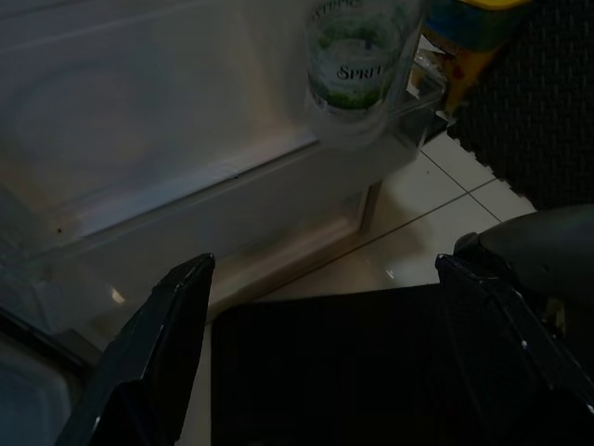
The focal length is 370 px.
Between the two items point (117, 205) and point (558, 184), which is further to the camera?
point (558, 184)

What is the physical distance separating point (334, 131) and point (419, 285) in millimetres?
469

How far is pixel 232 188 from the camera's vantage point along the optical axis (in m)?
0.353

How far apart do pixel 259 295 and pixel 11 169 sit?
0.454 metres

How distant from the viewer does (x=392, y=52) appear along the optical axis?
263mm

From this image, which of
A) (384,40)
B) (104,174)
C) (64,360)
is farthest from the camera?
(64,360)

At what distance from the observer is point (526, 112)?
0.810m

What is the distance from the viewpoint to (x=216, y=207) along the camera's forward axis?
1.176ft

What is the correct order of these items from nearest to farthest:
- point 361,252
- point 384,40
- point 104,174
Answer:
1. point 384,40
2. point 104,174
3. point 361,252

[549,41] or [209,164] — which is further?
[549,41]

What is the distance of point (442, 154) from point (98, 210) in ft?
2.592

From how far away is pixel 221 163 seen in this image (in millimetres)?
371

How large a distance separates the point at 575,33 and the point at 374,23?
29.29 inches

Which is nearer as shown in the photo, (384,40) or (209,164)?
(384,40)

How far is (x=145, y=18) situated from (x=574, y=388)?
310 mm

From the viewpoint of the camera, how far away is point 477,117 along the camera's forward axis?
35.07 inches

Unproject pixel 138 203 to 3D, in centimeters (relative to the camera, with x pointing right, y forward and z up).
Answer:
(-15.2, 34.7, 1.9)

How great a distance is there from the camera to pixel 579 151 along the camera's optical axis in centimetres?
73.9

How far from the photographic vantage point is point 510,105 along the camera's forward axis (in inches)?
32.83

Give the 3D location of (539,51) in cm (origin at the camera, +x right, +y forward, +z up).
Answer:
(51.7, 78.4, 37.1)

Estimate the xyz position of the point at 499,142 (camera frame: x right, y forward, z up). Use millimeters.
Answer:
(470, 857, 190)

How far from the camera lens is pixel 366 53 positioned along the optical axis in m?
0.253

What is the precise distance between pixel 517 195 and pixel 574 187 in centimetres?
10.8
